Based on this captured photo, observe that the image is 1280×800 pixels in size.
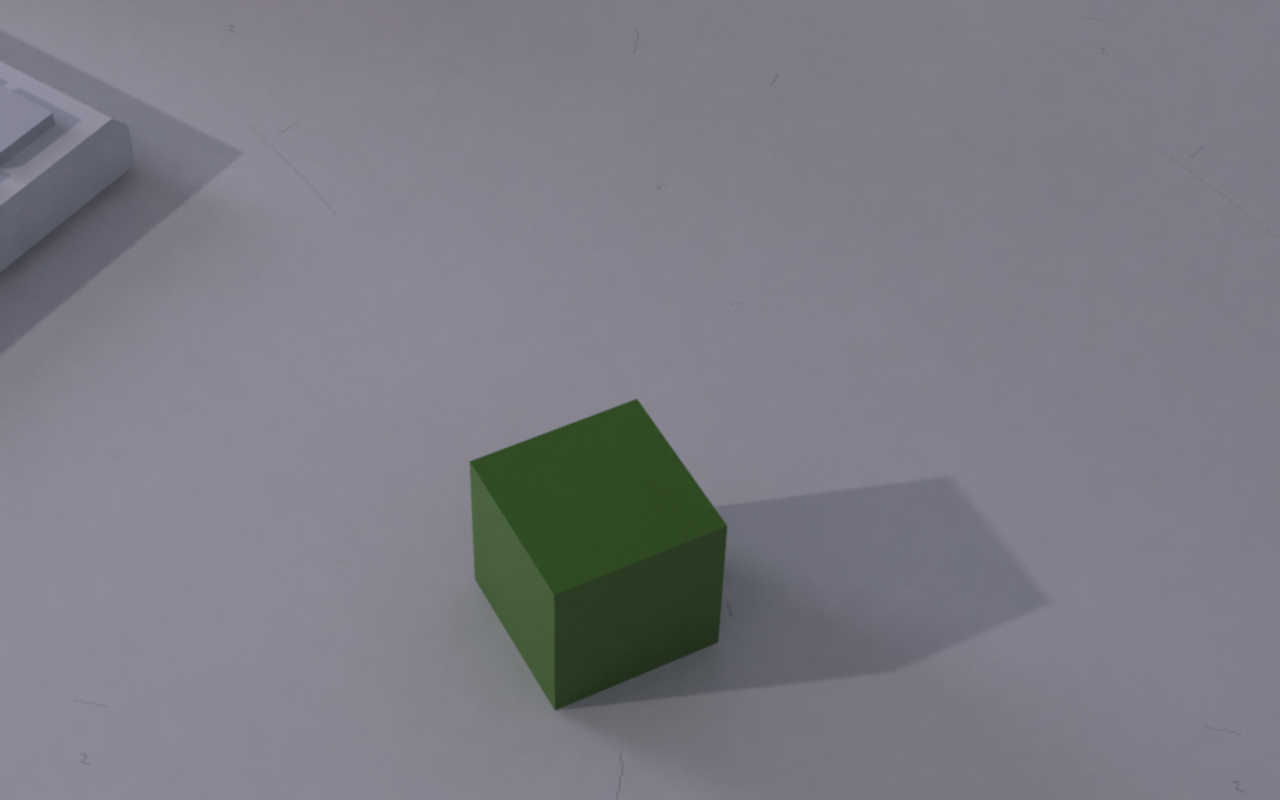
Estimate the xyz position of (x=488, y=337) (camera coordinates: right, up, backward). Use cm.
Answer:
(-2.8, 1.1, -44.3)

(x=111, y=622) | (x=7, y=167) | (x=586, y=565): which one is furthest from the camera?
(x=7, y=167)

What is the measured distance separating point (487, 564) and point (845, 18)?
17.1 centimetres

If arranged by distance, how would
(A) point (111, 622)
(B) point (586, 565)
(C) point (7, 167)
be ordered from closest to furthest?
1. (B) point (586, 565)
2. (A) point (111, 622)
3. (C) point (7, 167)

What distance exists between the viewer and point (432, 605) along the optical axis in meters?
0.40

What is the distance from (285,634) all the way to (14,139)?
119mm

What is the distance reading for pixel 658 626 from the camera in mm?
385

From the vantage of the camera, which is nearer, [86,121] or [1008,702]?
[1008,702]

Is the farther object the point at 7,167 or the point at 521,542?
the point at 7,167

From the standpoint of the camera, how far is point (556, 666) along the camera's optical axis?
1.242 feet

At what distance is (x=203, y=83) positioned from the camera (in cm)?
48.9

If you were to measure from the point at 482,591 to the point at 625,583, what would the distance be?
3.9cm

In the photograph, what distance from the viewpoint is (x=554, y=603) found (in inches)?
14.43

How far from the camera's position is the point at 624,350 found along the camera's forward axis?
1.448ft

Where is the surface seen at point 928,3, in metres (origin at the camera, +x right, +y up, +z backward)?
(0.061, 0.084, -0.512)

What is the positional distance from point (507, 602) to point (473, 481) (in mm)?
21

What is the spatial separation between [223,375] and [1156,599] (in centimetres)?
16.9

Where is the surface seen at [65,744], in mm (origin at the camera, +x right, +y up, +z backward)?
(-90, -54, -381)

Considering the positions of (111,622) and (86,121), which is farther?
(86,121)

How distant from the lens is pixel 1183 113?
1.607ft

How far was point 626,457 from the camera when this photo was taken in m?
0.38

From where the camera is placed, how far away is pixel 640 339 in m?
0.44

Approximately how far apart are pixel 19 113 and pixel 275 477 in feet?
0.31
